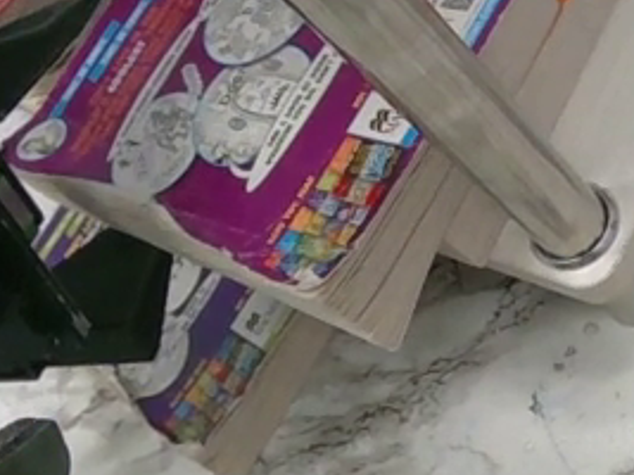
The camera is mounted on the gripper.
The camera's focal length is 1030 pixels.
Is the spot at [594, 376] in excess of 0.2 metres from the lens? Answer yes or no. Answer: yes
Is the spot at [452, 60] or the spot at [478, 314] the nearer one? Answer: the spot at [452, 60]
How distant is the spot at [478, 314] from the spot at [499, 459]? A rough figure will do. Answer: roughly 0.06 metres
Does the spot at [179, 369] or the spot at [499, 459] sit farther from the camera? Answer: the spot at [179, 369]
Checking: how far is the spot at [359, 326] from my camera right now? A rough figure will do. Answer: roughly 0.32 metres
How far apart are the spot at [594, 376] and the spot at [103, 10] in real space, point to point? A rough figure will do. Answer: roughly 0.26 metres
